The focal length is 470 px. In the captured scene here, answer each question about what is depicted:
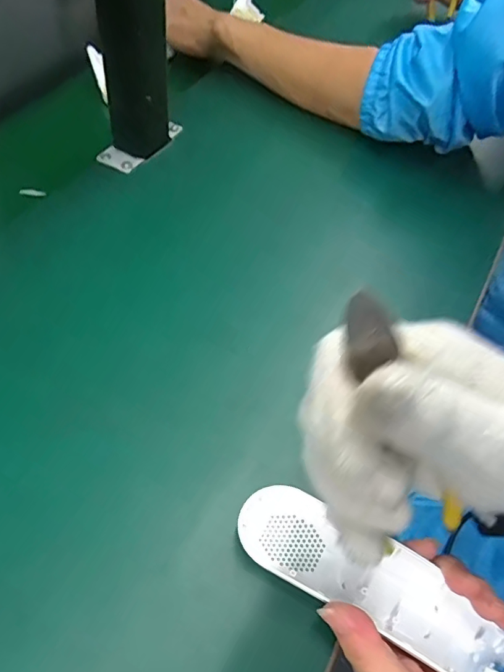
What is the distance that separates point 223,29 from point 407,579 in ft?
2.018

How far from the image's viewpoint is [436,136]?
0.550 meters

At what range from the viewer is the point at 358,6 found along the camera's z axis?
0.922m

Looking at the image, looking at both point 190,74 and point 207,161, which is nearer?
point 207,161

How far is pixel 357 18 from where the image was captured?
0.940 metres

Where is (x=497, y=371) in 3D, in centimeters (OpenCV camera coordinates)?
(9.2, 1.8, 18.6)

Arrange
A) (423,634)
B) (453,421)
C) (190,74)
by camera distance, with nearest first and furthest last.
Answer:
(453,421)
(423,634)
(190,74)

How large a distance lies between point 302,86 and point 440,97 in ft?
0.492

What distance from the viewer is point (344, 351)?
177mm

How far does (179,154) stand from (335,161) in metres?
0.170

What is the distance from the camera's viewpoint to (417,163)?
571 millimetres

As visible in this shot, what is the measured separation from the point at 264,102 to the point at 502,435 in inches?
21.32

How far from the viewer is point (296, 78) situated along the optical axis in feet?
1.938

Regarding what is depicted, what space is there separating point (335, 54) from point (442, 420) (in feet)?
1.717

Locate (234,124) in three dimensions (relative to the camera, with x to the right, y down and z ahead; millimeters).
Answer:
(-25, -218, 576)

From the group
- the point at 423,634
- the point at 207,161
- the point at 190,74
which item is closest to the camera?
the point at 423,634

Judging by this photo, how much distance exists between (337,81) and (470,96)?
0.443 ft

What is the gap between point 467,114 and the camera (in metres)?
0.533

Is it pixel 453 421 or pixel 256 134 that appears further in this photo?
pixel 256 134

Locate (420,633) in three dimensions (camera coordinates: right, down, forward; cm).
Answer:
(9.6, 17.4, 24.6)

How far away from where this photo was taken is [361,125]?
22.69 inches

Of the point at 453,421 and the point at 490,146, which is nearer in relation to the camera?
the point at 453,421

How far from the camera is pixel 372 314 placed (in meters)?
0.175
